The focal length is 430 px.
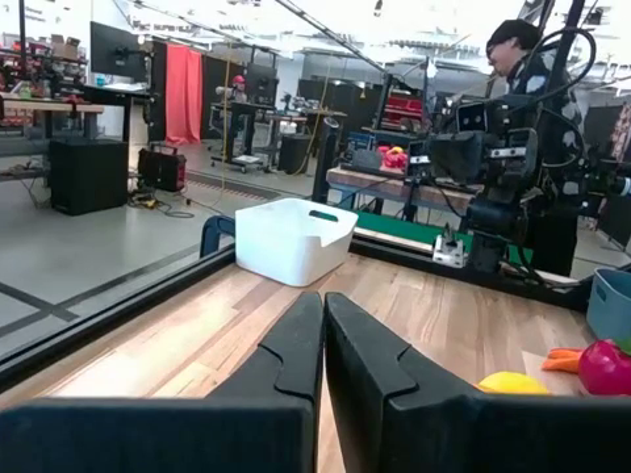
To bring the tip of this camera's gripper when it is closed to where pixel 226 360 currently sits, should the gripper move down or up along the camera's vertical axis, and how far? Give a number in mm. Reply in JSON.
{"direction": "down", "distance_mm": 101}

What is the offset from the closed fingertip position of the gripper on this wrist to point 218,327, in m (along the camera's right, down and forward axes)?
(-0.109, 0.080, 0.351)

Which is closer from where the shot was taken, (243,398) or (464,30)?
(243,398)

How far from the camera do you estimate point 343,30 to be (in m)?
4.870

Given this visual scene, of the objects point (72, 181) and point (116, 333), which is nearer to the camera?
point (116, 333)

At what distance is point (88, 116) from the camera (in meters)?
3.636

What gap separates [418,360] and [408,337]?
0.468 metres

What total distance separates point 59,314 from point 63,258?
75.7 centimetres

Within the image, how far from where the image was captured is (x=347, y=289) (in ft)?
2.046

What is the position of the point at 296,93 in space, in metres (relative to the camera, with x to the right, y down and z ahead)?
(-0.240, -1.734, 5.188)

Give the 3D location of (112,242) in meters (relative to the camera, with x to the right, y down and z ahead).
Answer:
(-1.458, 0.043, 2.955)

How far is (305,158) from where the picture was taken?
213.83 inches

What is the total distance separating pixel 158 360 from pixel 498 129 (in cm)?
51.4

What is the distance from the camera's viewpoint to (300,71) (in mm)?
5132

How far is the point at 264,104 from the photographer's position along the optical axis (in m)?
5.145

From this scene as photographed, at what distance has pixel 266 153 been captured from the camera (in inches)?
218.57

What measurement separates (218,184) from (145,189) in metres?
1.002

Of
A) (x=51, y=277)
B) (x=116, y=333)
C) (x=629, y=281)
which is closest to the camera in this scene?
(x=116, y=333)

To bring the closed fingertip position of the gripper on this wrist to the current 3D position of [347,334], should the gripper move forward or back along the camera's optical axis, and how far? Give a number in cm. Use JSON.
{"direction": "back", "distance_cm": 2.9}

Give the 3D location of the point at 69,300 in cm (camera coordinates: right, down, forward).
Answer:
(-128.0, 33.1, 211.5)

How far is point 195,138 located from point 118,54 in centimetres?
146.0

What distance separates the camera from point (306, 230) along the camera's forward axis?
755 mm

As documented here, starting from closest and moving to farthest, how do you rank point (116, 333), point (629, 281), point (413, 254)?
1. point (116, 333)
2. point (629, 281)
3. point (413, 254)

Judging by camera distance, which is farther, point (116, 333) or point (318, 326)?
point (116, 333)

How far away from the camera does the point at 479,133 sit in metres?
0.561

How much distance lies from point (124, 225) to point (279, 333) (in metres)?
3.586

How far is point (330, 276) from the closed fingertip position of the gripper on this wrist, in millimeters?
556
